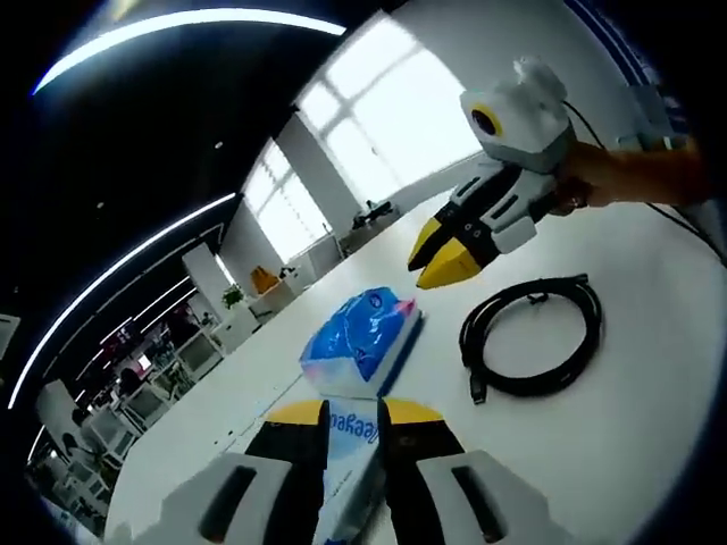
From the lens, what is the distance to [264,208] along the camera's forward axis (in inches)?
154.82

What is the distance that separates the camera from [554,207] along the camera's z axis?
0.411ft

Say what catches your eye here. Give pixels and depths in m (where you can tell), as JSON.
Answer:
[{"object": "pale blue-and-white tissue pack", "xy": [348, 454], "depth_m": 0.140}, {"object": "white table", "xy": [636, 454]}, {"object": "coiled black cable", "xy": [532, 337]}]

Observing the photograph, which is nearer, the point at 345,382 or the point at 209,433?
the point at 345,382

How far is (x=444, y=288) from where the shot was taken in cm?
33.7

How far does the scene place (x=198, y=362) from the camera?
1.996 metres

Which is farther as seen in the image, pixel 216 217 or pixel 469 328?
pixel 216 217

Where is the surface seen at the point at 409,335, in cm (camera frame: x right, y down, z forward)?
(5.7, 5.5, 26.9)

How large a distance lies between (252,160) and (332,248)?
2495 millimetres

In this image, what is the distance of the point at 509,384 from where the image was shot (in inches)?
5.20

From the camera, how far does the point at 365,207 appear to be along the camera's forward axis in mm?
2717

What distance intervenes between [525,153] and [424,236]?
4.62 inches

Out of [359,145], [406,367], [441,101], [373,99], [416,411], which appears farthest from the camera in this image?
[359,145]

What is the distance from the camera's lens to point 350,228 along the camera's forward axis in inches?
117.35

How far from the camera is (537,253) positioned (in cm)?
25.4

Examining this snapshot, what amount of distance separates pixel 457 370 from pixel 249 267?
570.0cm

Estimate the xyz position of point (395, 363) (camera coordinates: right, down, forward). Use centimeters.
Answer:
(3.8, 8.0, 24.2)

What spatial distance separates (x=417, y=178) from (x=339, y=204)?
3.548ft
